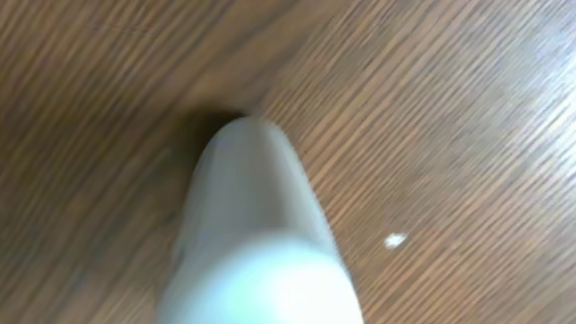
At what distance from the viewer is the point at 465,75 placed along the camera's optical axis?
0.485 feet

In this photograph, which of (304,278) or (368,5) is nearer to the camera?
(304,278)

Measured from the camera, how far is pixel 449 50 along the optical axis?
0.146 m

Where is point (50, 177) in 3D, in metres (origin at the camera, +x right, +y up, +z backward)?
(-0.070, -0.004, -0.146)

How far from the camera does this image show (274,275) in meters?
0.074

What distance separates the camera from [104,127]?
0.471ft

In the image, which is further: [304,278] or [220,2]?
[220,2]

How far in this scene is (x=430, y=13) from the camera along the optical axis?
143 mm

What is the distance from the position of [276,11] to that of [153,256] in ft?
0.262

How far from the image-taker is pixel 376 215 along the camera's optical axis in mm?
157

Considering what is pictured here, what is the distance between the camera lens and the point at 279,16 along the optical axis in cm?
14.0

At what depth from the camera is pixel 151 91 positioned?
5.60 inches

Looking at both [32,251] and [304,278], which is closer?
[304,278]

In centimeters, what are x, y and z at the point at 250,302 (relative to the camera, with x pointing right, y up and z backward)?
(-0.5, -2.0, -7.2)

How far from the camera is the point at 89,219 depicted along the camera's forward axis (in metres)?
0.150

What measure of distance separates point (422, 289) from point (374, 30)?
81 mm

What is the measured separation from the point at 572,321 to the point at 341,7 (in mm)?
127

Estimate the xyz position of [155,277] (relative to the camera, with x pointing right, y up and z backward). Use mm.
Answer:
(-42, -36, -157)

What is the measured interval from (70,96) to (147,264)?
0.180 feet

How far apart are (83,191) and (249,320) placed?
0.312 ft

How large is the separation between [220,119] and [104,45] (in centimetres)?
3.7
